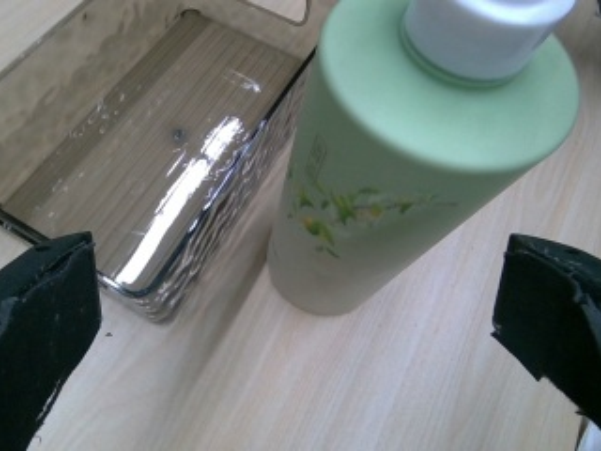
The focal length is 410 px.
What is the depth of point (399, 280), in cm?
28.5
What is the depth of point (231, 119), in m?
0.333
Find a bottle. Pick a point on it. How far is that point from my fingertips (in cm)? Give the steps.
Where the fingertips would meet: pixel (293, 252), depth: about 11.4 cm
Bottle: pixel (442, 98), depth: about 10.9 cm
Forward = object depth - fingertip depth = 10.9 - 11.4 = -0.5 cm
Right of the fingertips: about 3.9 cm
Down from the fingertips: about -4.2 cm
Distance = sqrt(forward^2 + right^2 + down^2) = sqrt((-0.5)^2 + 3.9^2 + (-4.2)^2) = 5.8 cm
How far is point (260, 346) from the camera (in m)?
0.260
